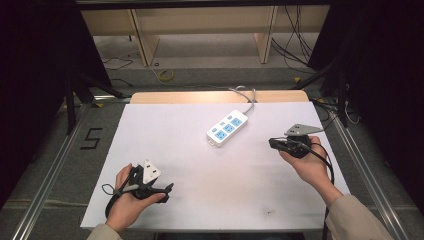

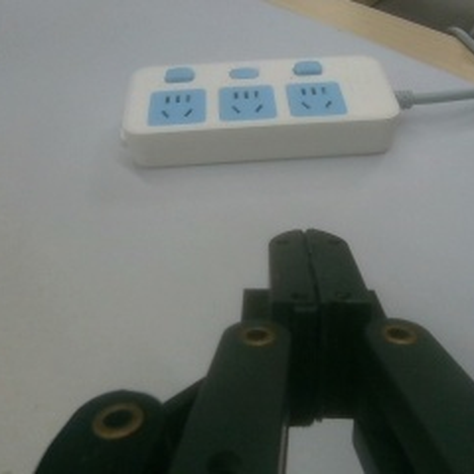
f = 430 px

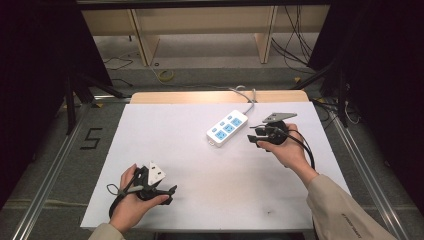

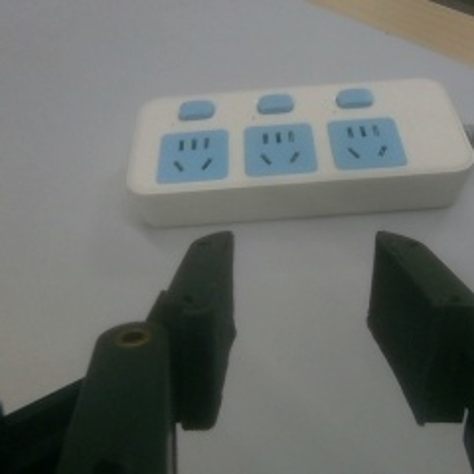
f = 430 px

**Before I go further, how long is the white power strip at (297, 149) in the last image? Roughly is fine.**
0.16 metres

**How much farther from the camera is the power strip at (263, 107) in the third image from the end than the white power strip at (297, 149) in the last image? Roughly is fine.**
0.05 metres

